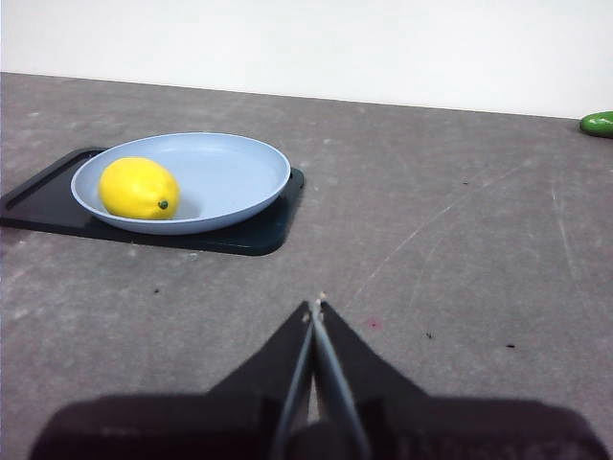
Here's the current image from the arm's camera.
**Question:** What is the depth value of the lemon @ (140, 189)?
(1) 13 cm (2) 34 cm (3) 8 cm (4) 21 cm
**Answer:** 2

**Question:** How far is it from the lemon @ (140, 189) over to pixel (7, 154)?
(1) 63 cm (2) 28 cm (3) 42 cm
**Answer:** 2

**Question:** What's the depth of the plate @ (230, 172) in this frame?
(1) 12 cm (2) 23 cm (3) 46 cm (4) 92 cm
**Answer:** 3

